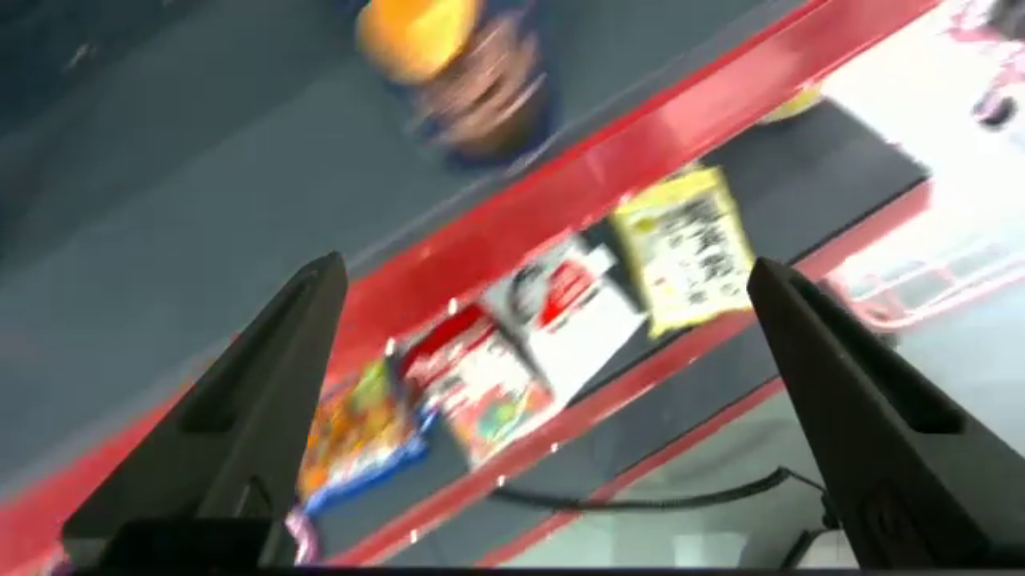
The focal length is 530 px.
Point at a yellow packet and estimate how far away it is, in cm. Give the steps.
Position in the image: (678, 223)
Edges: (631, 269), (742, 232)
Size in the image = sqrt((742 - 631)^2 + (269 - 232)^2) = 117 px
Physical size: about 13.5 cm
Depth = focal length * physical size / size in the image = 530 * 13.5 / 117 = 61.2 cm
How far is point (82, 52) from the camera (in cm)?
38.1
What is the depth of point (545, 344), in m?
0.619
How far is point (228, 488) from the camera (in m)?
0.073
